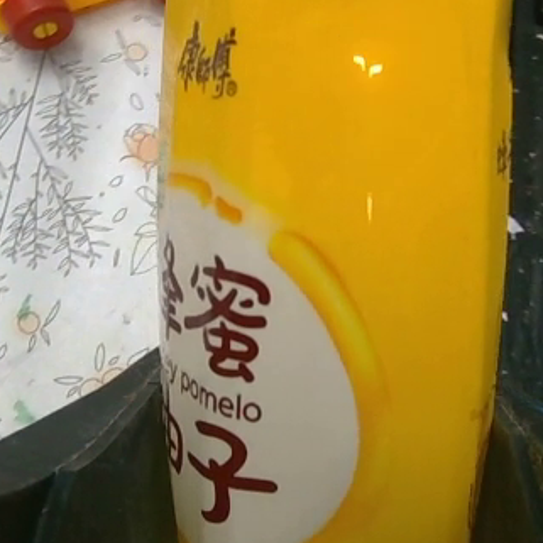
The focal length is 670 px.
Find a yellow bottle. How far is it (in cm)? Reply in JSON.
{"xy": [334, 115], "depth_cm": 6.9}
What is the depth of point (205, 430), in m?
0.08
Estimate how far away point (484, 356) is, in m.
0.09
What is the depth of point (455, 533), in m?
0.09
